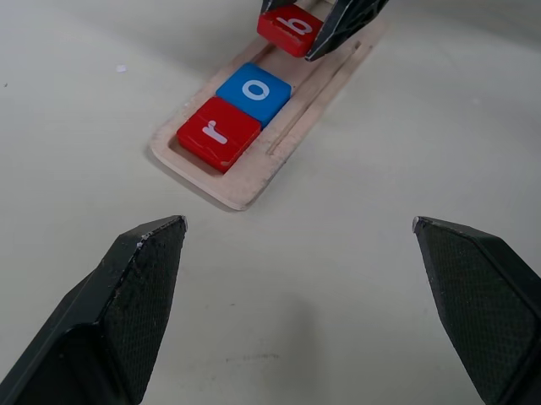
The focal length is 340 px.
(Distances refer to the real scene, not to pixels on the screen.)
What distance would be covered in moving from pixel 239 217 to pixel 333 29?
0.104m

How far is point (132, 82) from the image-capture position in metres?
0.185

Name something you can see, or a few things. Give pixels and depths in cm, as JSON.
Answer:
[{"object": "wooden tray", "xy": [254, 172], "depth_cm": 16.6}]

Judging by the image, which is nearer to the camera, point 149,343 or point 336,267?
point 149,343

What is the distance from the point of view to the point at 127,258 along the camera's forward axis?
0.067 m

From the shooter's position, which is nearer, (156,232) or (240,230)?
(156,232)

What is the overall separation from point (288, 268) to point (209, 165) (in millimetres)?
63

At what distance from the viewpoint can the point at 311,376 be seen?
0.425ft

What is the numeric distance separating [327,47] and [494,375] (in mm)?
159

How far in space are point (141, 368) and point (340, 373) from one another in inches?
3.42

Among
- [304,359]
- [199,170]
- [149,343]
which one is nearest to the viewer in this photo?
[149,343]

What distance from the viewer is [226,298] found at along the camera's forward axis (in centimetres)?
14.0

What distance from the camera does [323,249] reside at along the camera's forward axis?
15.4cm

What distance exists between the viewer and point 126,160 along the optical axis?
0.164 m

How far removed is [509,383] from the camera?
0.061 m

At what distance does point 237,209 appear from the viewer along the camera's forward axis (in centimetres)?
15.9

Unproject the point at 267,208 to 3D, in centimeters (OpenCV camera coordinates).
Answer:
(-0.2, 0.2, 16.1)

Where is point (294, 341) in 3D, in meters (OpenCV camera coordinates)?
(0.010, 0.056, 0.135)
